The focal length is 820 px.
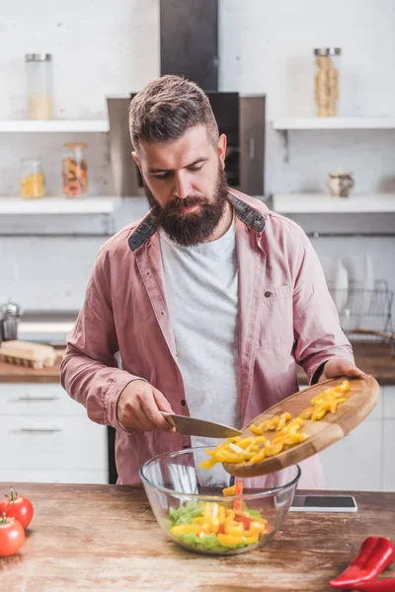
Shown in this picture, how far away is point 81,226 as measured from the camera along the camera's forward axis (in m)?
3.83

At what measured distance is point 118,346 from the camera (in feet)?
6.79

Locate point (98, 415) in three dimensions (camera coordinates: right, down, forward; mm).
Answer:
(-223, 270, 1855)

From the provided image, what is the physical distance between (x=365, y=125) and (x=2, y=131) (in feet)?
4.89

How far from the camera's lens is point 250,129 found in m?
3.46

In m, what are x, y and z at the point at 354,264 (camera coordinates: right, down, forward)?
(0.71, -0.14, 3.74)

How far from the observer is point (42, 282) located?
3850 millimetres

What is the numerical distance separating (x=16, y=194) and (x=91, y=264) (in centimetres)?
48

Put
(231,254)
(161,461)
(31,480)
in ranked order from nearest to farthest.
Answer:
(161,461) → (231,254) → (31,480)

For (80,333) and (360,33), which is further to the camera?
(360,33)

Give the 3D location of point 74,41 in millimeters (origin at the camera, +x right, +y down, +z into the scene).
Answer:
(-544, -1125, 3648)

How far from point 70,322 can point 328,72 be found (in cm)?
155

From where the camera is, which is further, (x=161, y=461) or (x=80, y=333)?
(x=80, y=333)

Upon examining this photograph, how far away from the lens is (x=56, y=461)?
332 centimetres

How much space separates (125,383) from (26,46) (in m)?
2.40

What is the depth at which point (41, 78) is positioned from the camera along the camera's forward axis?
3.52 metres

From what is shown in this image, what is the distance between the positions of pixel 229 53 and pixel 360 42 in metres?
0.57

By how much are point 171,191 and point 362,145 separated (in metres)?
2.06

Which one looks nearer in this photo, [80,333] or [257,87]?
[80,333]

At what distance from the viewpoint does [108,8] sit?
3.60 m

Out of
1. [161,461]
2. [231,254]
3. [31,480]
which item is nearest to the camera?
[161,461]

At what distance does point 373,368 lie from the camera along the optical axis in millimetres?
3223

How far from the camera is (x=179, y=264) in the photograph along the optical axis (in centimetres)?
200
